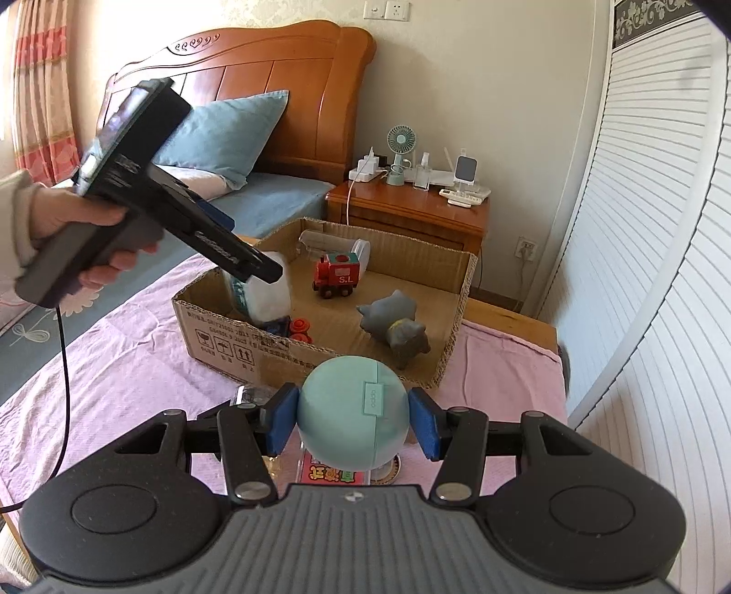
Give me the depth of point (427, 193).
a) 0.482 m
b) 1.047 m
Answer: b
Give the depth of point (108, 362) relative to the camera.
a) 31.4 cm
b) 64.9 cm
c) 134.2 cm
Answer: a
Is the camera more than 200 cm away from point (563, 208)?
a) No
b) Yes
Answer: a
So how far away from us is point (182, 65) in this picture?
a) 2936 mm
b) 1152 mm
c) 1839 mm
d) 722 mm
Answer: b
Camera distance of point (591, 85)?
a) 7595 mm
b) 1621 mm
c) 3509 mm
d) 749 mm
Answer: d
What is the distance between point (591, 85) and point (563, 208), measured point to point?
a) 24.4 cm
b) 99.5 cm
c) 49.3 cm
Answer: c
